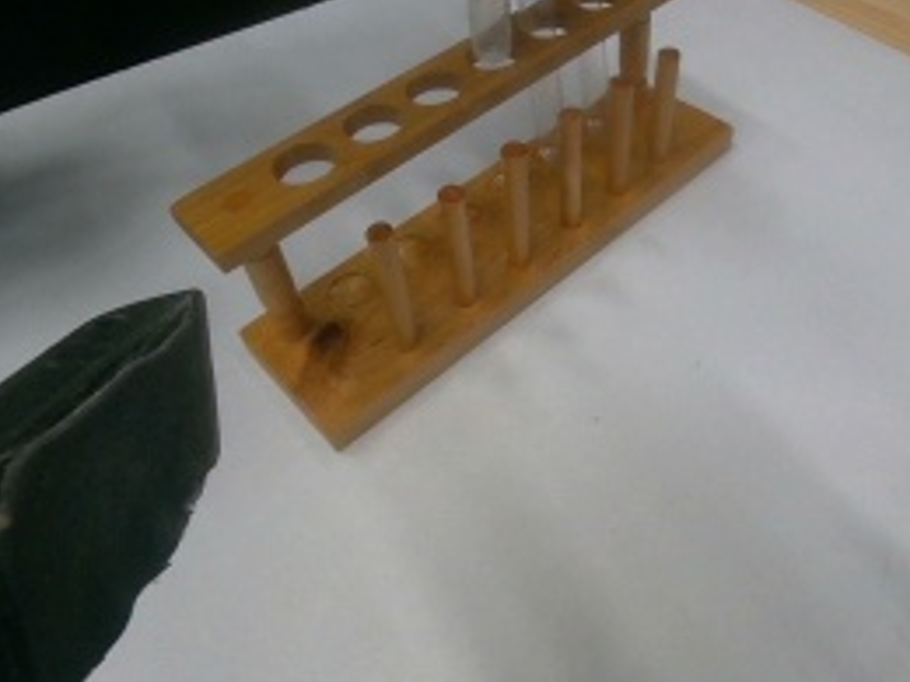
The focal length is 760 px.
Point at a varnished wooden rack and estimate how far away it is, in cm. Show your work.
Pixel: (355, 337)
Endpoints: (244, 331), (674, 91)
Size in the image = √((674 − 244)² + (331 − 91)²) = 492 px
Real size ≈ 20.6 cm
Distance = focal length × real size ÷ size in the image = 760 × 20.6 ÷ 492 = 31.8 cm
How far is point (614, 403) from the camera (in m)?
0.29
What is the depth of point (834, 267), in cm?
32.3
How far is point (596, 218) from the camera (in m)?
0.33
